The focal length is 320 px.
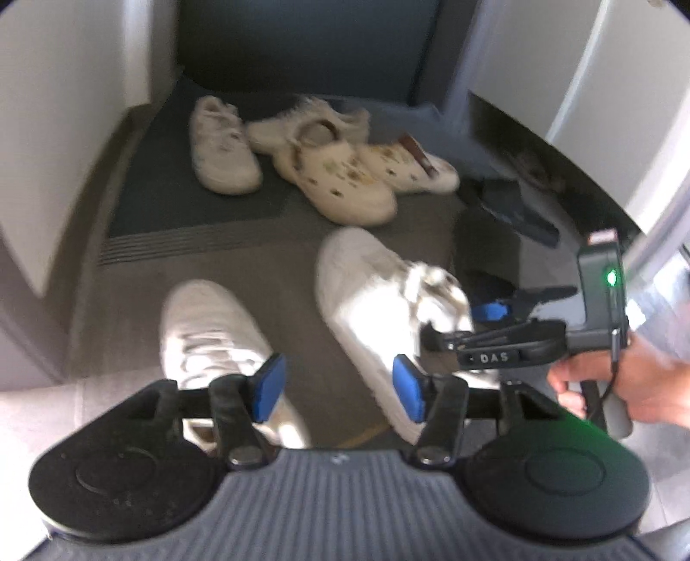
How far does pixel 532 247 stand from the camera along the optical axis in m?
0.62

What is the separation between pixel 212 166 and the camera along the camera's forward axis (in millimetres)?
496

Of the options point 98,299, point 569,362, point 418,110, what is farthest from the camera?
point 418,110

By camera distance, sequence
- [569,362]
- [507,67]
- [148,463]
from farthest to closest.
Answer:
[507,67]
[569,362]
[148,463]

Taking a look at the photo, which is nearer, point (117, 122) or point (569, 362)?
point (569, 362)

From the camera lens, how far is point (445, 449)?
62 millimetres

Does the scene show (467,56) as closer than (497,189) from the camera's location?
No

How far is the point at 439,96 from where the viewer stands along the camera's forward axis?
99.5 centimetres

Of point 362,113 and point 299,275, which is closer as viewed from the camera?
point 299,275

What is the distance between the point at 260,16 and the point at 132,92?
1.465 feet

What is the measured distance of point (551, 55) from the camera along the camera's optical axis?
1.989 feet

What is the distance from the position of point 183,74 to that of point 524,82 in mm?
1008

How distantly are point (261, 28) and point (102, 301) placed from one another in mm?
907

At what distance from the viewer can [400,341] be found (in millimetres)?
298

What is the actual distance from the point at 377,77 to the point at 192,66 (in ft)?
2.13

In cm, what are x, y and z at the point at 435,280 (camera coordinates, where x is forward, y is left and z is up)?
(28.5, -8.2, 0.5)

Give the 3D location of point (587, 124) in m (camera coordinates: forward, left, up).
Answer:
(0.599, -0.651, 0.435)

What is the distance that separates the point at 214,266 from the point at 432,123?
3.119ft

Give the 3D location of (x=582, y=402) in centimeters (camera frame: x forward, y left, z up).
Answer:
(20.8, -20.3, -10.0)

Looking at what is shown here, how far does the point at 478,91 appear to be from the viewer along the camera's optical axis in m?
0.90

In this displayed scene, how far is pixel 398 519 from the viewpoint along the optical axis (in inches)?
1.77

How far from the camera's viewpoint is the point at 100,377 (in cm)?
27.3

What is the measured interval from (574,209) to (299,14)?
3.556ft
